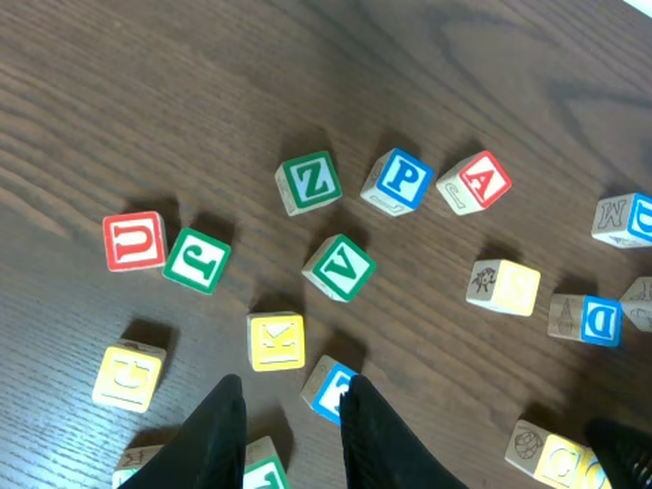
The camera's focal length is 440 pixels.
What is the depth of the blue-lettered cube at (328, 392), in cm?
25.1
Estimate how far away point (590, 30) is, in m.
0.343
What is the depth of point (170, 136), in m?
0.280
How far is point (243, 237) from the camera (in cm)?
28.4
